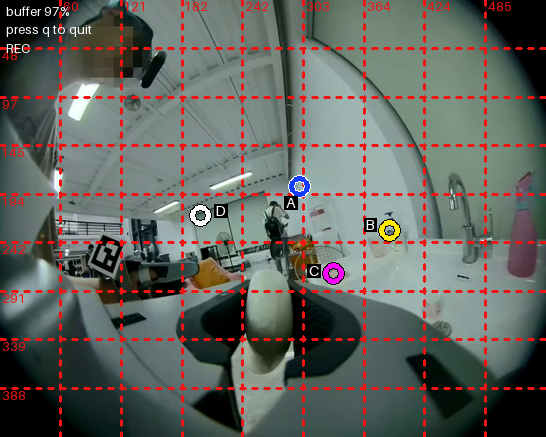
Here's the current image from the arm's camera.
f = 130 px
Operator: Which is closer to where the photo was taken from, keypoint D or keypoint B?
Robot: keypoint B
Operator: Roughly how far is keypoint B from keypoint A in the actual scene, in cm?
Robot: 307
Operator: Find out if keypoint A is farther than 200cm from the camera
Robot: yes
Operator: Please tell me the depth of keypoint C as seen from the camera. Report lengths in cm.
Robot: 53
